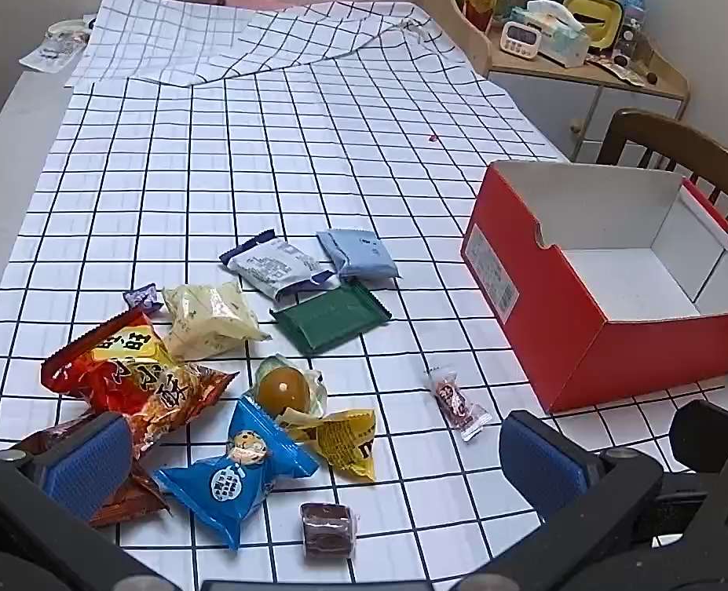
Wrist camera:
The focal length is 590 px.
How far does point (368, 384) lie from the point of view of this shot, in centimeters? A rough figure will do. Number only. 46
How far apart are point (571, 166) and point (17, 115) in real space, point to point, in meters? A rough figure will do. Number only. 0.69
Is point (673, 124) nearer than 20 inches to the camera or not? no
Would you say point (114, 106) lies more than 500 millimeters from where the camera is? yes
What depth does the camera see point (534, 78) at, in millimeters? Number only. 1062
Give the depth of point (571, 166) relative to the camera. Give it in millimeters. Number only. 569
